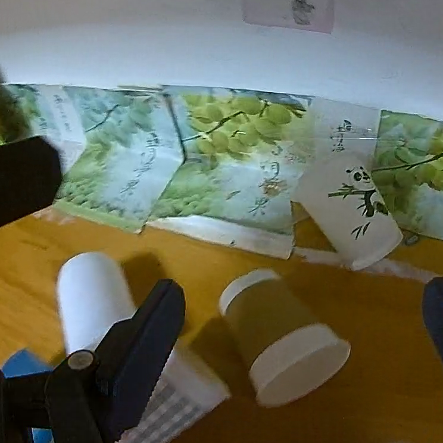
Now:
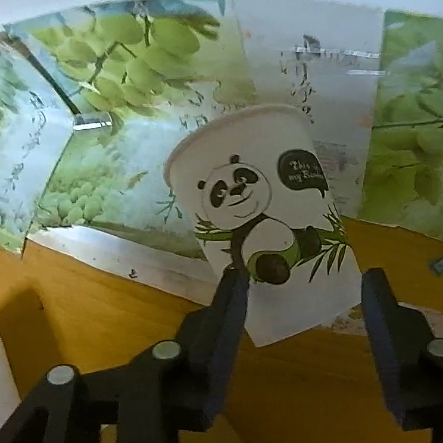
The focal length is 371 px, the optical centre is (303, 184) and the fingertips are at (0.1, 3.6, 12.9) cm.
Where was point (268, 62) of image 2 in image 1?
[324, 132]
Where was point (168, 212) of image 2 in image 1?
[255, 211]
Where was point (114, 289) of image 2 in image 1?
[219, 251]
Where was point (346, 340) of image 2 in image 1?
[359, 274]
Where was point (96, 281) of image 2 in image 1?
[205, 247]
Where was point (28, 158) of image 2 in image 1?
[141, 176]
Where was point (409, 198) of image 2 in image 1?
[392, 210]
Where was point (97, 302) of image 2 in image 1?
[207, 258]
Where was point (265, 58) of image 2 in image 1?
[323, 130]
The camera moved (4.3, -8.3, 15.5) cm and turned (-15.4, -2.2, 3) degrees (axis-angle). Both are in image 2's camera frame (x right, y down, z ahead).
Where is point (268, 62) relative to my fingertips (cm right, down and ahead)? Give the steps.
Match in image 1: (324, 132)
Lens distortion: small
With the camera's turn undone = (324, 132) rotated by (15.4, 2.2, -3) degrees = (335, 22)
Parallax in x = 335 − 268 = 67 px
Pixels from centre = 335 − 303 = 32 px
Depth = (focal length × move right − pixels from centre × move ahead) / parallax = (371 × 4.3 − 32 × 15.5) / 67 = (1595.3 − 496) / 67 = 1099.3 / 67 = 16.4 cm
Right of the camera ≈ -1.6 cm
Down from the camera ≈ -5.6 cm
From the fingertips = (right, down, depth) − fingertips = (-1.6, -5.6, 16.4) − (0.1, 3.6, 12.9) = (-1.7, -9.2, 3.5) cm
Between the fingers? no
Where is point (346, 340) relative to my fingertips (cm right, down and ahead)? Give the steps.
Match in image 1: (359, 274)
Lens distortion: large, but it mostly cancels out here
With the camera's turn undone = (359, 274) rotated by (15.4, 2.2, -3) degrees = (374, 170)
Parallax in y = 170 − 340 = -170 px
Pixels from centre = 170 − 184 = -14 px
Depth = (focal length × move down − pixels from centre × move ahead) / parallax = (371 × (-8.3) − (-14) × 15.5) / (-170) = (-3079.3 − (-217)) / (-170) = -2862.3 / (-170) = 16.8 cm
Right of the camera ≈ 2.1 cm
Down from the camera ≈ 7.6 cm
From the fingertips = (right, down, depth) − fingertips = (2.1, 7.6, 16.8) − (0.1, 3.6, 12.9) = (2.0, 4.0, 3.9) cm
Between the fingers? no
